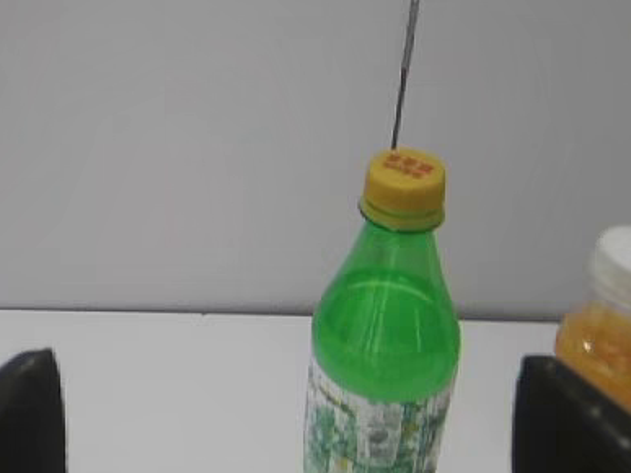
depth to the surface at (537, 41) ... 519 millimetres
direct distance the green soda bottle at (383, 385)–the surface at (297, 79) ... 277 millimetres
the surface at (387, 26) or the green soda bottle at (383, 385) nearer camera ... the green soda bottle at (383, 385)
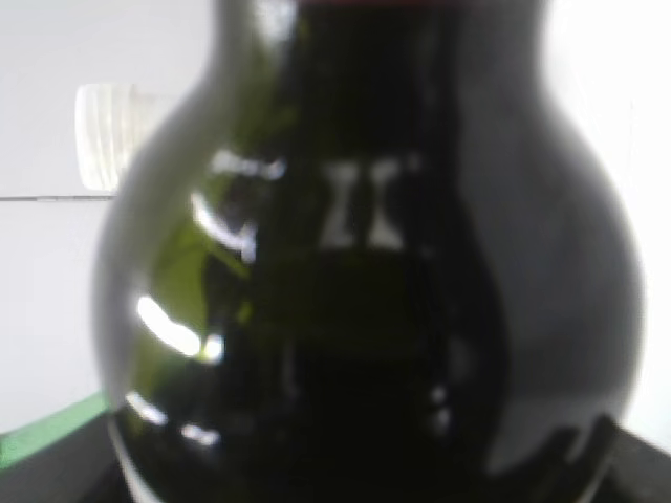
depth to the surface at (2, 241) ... 322 millimetres
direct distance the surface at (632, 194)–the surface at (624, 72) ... 44 millimetres
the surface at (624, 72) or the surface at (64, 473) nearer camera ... the surface at (64, 473)
